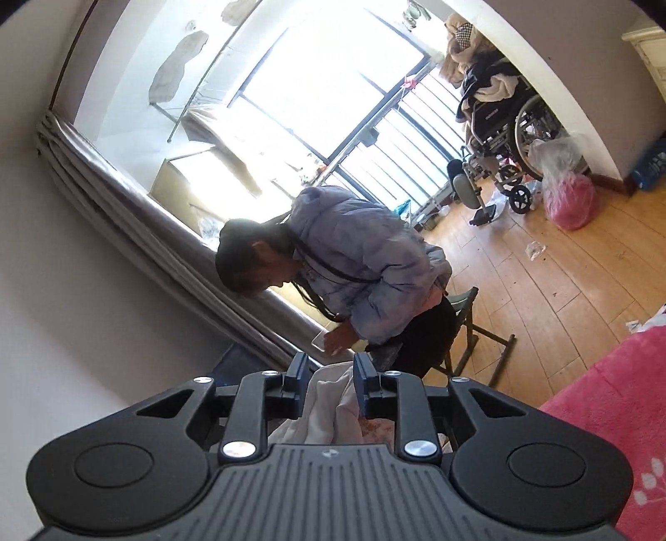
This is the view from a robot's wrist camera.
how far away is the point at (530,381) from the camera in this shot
80.7cm

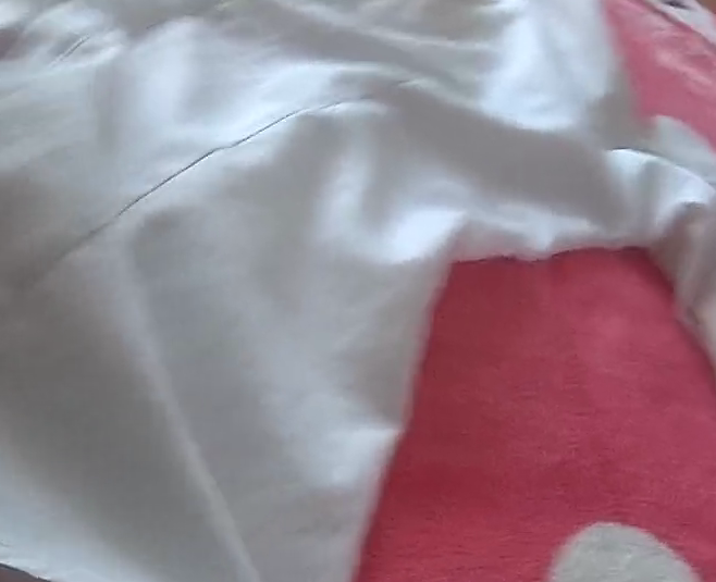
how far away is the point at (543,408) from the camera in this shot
27.9cm

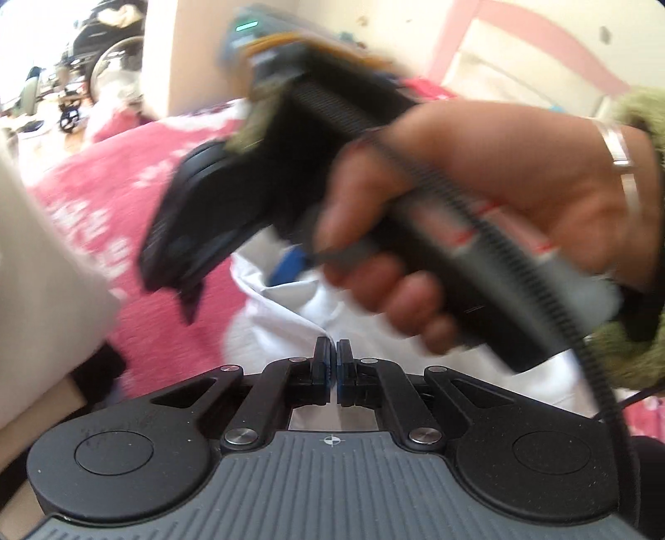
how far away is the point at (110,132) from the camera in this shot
103.3cm

